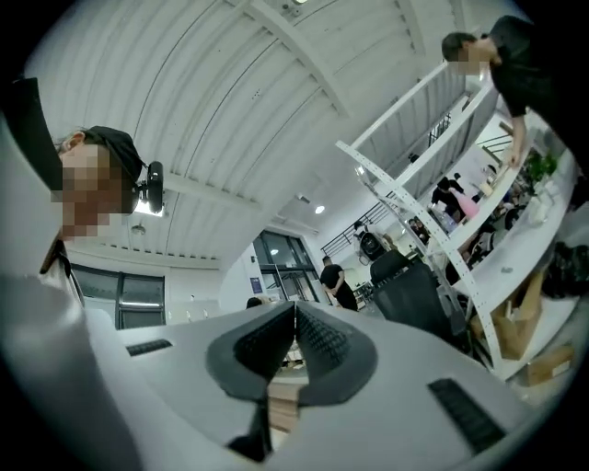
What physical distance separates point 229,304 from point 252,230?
1.689m

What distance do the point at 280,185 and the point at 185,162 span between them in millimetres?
1284

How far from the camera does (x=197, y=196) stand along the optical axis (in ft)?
4.848

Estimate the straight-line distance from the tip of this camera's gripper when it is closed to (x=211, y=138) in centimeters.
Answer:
179.3

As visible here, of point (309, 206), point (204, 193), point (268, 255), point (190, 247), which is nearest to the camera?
point (204, 193)

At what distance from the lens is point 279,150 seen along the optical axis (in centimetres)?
164.5

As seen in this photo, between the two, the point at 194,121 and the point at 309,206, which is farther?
the point at 309,206

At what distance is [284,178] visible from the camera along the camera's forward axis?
6.401 ft

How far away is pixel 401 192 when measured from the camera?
1.966 feet

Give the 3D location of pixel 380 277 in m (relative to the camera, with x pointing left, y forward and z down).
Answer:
(-0.685, 0.992, 0.359)

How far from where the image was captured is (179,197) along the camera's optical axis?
152.0 cm

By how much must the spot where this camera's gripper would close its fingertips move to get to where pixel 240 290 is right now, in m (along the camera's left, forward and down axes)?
(1.289, 2.882, 1.291)

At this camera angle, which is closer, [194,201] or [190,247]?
[194,201]

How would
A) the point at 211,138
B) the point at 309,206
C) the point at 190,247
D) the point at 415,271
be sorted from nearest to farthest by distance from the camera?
the point at 415,271, the point at 211,138, the point at 190,247, the point at 309,206

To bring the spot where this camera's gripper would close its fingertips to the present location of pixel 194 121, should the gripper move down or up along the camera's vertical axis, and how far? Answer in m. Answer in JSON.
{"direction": "up", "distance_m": 1.182}

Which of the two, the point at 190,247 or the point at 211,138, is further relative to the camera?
the point at 190,247

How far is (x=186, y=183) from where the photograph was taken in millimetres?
1356

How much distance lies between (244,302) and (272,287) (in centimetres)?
144.1

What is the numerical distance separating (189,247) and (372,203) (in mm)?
7074

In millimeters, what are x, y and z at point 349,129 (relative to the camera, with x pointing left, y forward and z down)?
(-710, 1523, -1385)

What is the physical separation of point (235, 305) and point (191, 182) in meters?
2.507

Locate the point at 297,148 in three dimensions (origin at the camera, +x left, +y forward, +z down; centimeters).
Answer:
(-2.5, 170.9, -114.9)

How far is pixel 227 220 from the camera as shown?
220.1cm

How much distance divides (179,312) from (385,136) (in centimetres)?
316.8

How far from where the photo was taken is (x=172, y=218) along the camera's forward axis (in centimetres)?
169.6

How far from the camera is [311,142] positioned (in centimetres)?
169.7

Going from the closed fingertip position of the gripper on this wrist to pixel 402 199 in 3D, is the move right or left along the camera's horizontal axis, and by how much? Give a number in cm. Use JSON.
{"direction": "right", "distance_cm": 55.3}
